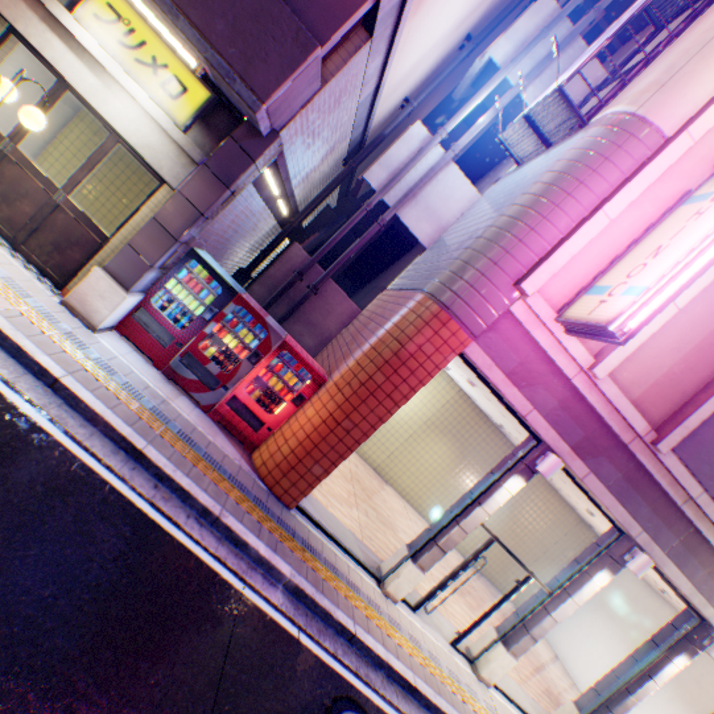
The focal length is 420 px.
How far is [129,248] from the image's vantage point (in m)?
6.74

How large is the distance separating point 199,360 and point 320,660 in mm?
5087

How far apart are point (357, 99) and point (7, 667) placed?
9910 millimetres

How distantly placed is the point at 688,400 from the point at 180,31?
10163mm

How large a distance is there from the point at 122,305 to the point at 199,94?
351 cm

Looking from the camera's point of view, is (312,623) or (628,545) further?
(628,545)

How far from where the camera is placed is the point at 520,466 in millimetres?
8036

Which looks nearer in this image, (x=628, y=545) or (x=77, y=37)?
(x=77, y=37)

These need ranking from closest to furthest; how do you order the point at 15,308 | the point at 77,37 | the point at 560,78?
the point at 15,308 → the point at 77,37 → the point at 560,78

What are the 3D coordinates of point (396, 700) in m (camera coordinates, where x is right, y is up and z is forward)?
(0.58, -5.09, 6.21)

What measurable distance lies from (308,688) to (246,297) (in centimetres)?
598

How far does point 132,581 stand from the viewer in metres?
4.19

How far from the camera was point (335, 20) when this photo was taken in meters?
5.76

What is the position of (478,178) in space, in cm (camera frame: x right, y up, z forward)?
(455, 670, 1609)

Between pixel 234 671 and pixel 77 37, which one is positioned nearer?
pixel 234 671

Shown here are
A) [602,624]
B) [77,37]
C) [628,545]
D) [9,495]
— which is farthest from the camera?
[602,624]

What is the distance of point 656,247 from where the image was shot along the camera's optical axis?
21.3 ft

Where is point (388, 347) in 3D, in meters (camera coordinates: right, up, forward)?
(0.56, 0.16, 7.57)

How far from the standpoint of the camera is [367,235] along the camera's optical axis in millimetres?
11431

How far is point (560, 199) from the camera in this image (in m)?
7.29

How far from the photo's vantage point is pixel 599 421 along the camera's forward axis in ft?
26.1

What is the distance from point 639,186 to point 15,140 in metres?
9.91

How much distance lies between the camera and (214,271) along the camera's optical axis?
7.45 meters
